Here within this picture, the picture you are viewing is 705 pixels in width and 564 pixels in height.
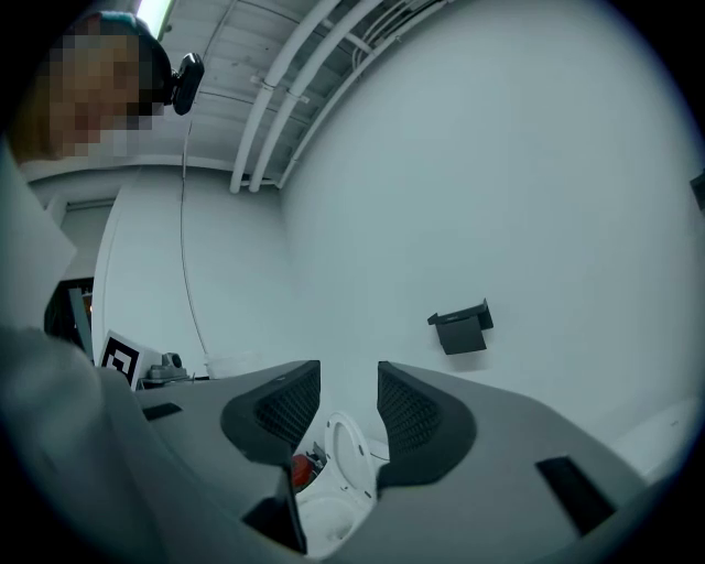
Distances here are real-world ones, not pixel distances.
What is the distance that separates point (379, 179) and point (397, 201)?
0.163 metres

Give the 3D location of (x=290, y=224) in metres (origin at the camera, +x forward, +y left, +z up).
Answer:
(1.400, 0.548, 0.496)

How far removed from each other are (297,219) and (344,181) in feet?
1.909

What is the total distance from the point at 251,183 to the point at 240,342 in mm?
1322

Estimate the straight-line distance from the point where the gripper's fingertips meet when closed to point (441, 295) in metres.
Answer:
0.557

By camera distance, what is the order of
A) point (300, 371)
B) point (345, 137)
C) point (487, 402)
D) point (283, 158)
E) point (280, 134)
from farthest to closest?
point (283, 158) > point (280, 134) > point (345, 137) > point (300, 371) > point (487, 402)

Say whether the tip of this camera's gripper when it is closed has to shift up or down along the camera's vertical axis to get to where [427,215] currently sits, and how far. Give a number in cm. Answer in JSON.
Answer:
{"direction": "up", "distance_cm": 29.3}

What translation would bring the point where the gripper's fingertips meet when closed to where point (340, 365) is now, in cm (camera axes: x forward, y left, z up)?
(88.0, 6.0, -49.1)

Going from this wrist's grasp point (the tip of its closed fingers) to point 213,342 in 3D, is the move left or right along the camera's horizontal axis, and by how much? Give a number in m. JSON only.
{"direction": "left", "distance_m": 0.858}

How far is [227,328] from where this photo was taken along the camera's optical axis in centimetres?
91.4

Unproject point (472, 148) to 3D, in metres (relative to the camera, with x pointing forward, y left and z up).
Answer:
(0.411, -0.419, 0.458)

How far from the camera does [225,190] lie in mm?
1235

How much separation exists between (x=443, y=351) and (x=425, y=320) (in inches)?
5.50

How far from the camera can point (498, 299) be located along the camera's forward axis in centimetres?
41.7

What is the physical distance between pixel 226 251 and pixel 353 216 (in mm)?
994

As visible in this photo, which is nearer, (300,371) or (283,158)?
(300,371)

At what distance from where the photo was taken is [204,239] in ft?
3.278

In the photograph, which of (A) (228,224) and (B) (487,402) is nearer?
(B) (487,402)

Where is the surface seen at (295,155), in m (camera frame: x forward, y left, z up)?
(1.152, 0.460, 1.023)

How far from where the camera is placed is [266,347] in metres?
1.020

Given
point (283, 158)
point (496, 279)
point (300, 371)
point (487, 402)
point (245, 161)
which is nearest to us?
point (487, 402)

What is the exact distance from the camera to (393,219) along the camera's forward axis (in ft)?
2.221

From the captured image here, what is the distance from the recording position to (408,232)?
0.635m

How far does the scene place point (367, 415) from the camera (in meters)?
0.844

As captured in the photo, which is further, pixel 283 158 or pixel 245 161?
pixel 283 158

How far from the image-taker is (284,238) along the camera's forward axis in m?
1.462

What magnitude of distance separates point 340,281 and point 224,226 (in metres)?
1.093
